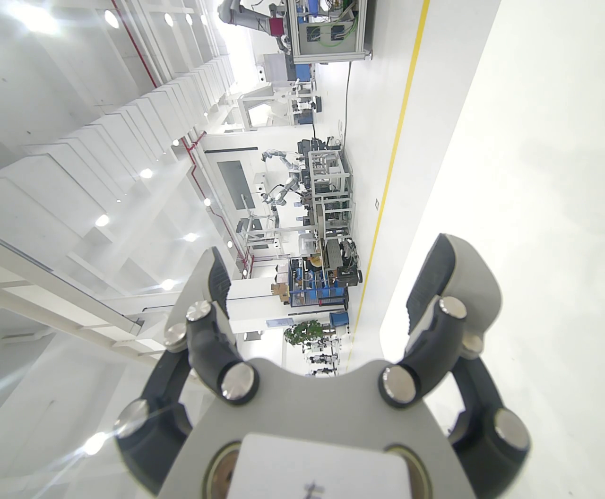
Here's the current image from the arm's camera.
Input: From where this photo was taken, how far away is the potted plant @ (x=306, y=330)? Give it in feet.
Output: 19.5ft.
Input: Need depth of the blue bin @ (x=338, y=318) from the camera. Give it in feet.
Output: 19.1ft.
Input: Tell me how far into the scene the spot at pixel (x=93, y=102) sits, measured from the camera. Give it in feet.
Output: 10.8ft.
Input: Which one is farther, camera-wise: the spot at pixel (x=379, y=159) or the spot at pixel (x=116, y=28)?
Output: The spot at pixel (x=116, y=28).
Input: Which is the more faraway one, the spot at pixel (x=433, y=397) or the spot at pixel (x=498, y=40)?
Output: The spot at pixel (x=433, y=397).
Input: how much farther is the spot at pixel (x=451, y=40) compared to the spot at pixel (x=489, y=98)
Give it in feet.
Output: 3.4ft.
